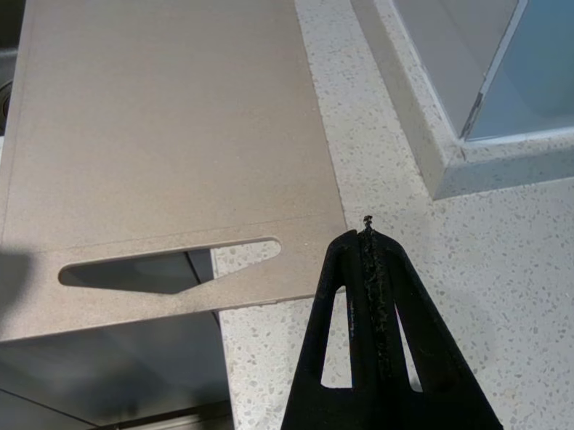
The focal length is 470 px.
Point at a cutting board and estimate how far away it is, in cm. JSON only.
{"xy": [167, 158], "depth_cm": 36.5}
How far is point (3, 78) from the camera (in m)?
0.67
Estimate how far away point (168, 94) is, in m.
0.39
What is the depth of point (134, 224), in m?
0.34
